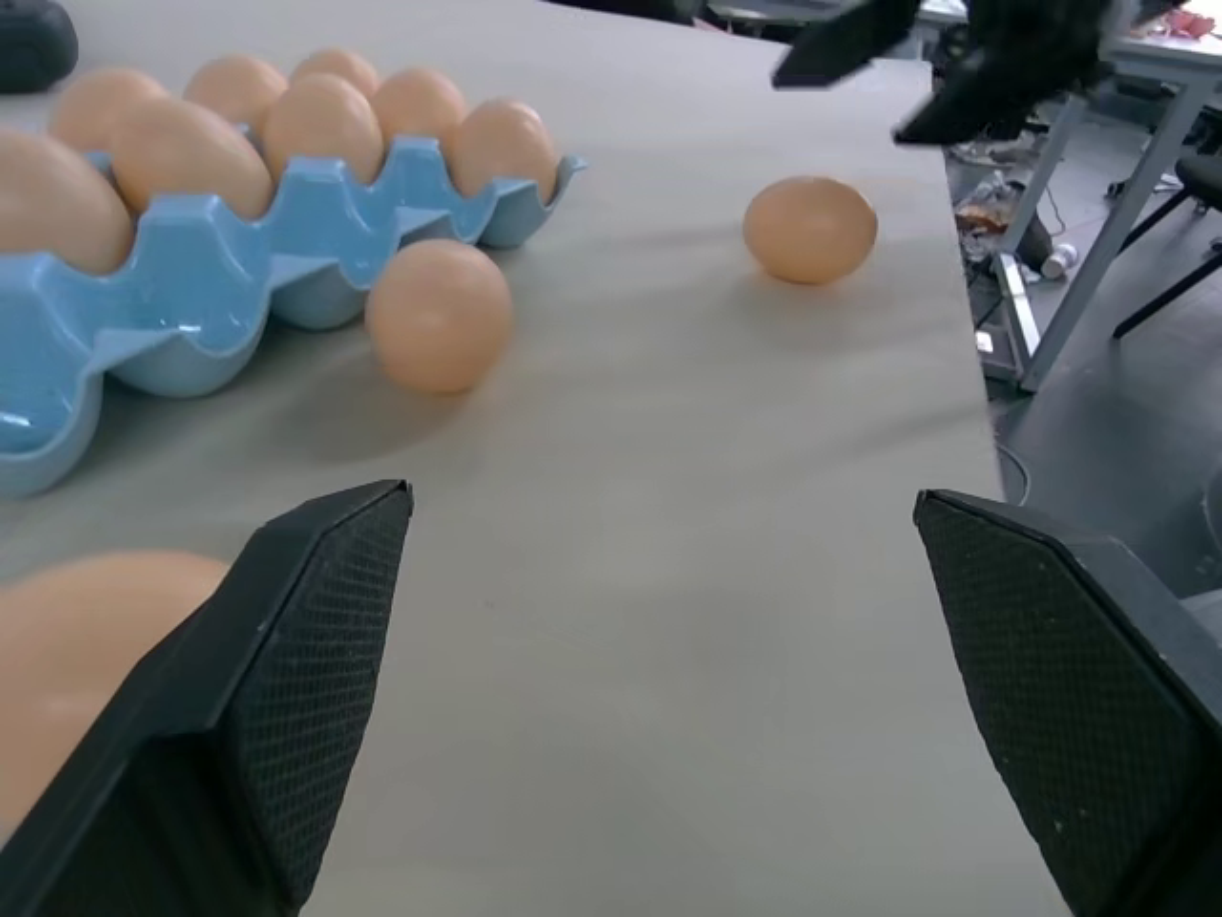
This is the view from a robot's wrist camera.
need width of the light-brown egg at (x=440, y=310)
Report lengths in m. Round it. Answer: 0.04
